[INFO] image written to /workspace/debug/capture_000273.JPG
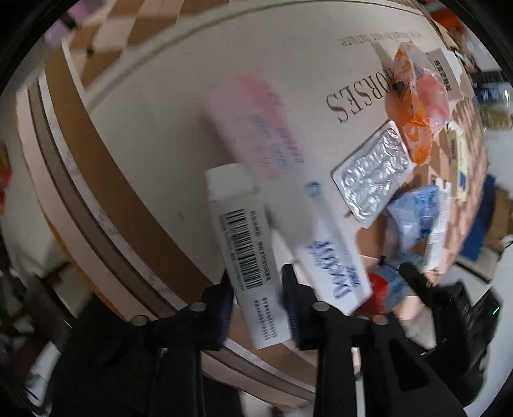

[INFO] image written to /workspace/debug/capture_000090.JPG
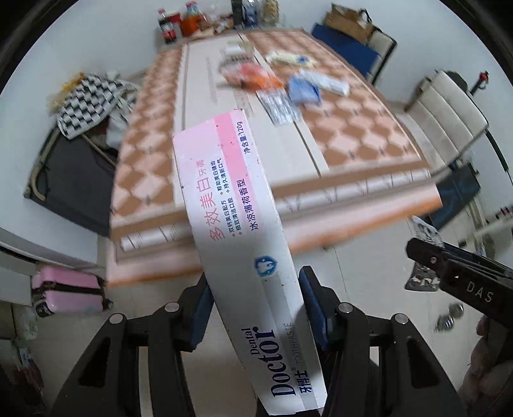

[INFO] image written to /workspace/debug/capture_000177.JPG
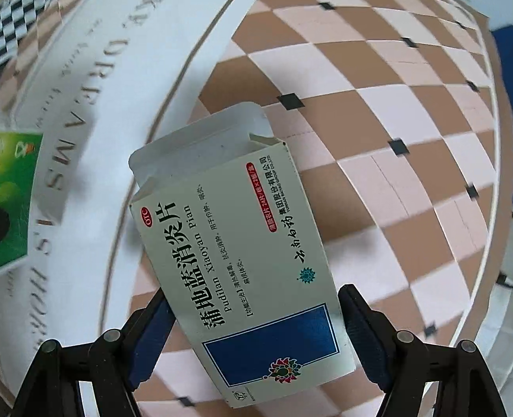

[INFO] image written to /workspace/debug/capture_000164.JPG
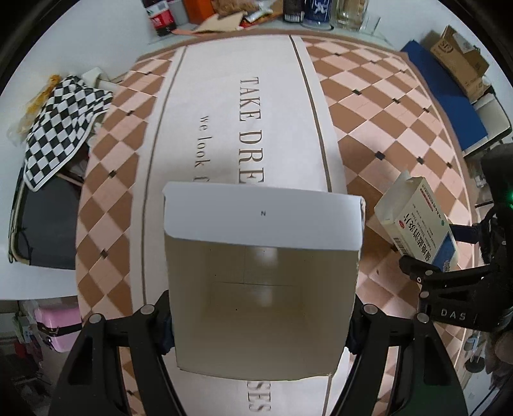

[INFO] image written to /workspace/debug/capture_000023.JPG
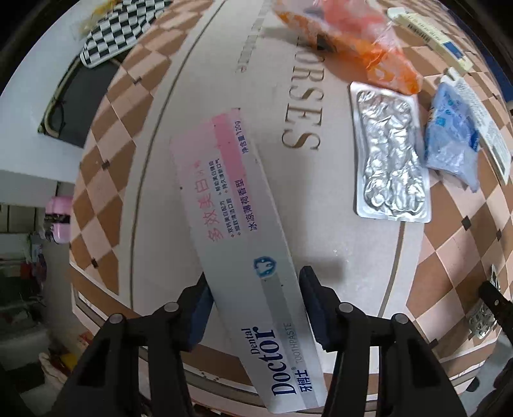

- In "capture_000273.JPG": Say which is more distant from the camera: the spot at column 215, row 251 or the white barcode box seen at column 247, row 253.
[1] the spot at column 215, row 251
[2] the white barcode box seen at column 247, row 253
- 1
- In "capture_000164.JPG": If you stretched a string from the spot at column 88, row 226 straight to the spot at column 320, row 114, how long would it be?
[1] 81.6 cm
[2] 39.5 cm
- 2
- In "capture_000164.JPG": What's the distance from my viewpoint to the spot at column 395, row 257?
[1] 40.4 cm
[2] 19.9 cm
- 2
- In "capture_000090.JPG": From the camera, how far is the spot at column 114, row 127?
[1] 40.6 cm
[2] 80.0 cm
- 2
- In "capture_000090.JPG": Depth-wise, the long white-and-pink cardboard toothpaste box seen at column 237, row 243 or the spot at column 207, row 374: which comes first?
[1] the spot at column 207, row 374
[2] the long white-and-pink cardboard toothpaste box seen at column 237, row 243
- 2
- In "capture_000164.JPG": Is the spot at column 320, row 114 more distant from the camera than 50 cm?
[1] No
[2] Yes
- 1
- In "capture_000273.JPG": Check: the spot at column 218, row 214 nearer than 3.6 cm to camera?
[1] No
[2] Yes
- 1
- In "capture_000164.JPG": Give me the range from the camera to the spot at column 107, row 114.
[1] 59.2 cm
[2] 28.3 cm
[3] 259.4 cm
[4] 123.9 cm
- 2
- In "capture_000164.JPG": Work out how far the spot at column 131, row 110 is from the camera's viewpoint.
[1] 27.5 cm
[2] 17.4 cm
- 1
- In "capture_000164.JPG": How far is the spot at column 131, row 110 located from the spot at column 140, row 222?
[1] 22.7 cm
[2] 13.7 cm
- 1
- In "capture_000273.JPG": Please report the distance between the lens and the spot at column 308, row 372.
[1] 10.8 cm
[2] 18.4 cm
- 2
